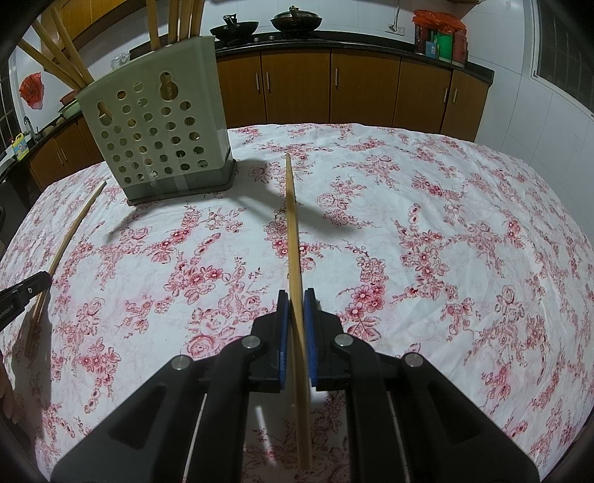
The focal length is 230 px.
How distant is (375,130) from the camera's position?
0.982 ft

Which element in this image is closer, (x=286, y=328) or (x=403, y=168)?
(x=286, y=328)

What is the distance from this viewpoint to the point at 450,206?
0.187 meters

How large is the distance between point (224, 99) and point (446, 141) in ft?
4.058

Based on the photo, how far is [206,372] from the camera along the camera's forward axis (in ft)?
0.214

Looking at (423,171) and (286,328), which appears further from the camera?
(423,171)

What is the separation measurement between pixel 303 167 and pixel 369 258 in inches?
4.91

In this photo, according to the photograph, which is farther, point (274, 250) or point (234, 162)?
point (234, 162)

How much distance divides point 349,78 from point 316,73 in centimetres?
19.0

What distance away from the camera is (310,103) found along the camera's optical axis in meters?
1.146

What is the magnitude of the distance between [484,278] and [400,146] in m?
0.208

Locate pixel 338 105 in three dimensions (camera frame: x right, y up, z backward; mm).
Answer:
(254, 806, -1153)

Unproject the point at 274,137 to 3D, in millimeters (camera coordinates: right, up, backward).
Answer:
(-28, 139, -278)

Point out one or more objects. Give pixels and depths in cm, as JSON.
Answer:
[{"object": "holder", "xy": [156, 123], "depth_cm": 14.4}, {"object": "cloth", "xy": [426, 222], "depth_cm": 17.2}]

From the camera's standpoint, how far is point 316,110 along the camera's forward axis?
3.879ft

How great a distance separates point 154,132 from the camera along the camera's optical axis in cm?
15.1

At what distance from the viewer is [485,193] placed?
205 millimetres

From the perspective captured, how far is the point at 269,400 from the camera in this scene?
0.313ft
